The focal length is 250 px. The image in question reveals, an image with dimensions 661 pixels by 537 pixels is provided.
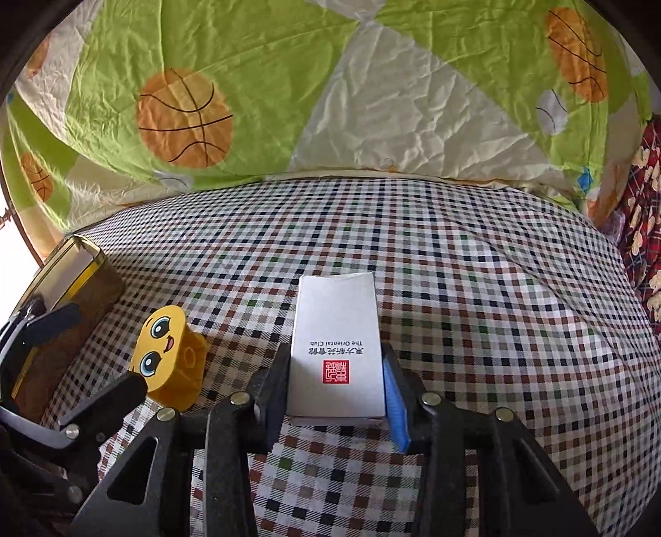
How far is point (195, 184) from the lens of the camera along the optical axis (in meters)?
0.325

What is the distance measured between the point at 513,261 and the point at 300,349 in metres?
0.199

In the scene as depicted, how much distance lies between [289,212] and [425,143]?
0.594 feet

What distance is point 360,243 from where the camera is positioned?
21.9 cm

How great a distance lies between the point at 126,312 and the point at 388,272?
24.4 centimetres

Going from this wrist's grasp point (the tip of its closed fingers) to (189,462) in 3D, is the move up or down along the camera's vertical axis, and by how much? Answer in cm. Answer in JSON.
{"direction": "down", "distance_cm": 2.0}

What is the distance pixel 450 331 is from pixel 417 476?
3.61 inches

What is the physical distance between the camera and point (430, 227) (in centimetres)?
22.5

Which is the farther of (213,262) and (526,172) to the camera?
(526,172)

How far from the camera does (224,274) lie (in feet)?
0.676

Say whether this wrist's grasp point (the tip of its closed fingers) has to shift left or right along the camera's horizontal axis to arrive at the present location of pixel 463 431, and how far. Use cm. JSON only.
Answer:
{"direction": "right", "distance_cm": 4.0}

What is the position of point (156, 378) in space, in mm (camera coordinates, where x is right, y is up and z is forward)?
(-95, -50, 105)

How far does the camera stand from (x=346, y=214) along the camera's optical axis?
25.1 cm

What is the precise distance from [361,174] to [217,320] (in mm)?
245

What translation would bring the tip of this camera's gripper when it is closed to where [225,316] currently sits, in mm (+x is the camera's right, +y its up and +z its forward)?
(-80, 13, 45)

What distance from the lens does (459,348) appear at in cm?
14.2

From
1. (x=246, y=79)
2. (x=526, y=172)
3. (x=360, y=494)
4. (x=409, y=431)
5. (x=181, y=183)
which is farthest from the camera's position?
(x=181, y=183)

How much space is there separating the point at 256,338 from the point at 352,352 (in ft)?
0.257

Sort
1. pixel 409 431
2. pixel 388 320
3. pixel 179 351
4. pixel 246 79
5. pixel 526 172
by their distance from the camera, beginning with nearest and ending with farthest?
pixel 409 431 → pixel 179 351 → pixel 388 320 → pixel 246 79 → pixel 526 172

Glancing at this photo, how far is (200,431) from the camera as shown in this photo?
0.208ft

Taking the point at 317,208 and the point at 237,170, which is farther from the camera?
the point at 237,170

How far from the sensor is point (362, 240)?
0.222 metres

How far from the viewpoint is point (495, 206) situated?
0.803 feet

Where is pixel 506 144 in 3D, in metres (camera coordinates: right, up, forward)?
(0.219, 0.177, 0.229)

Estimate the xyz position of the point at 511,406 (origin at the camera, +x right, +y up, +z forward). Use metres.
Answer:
(0.104, -0.071, 0.109)

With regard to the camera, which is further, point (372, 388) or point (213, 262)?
point (213, 262)

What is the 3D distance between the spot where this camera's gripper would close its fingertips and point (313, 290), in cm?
3.5
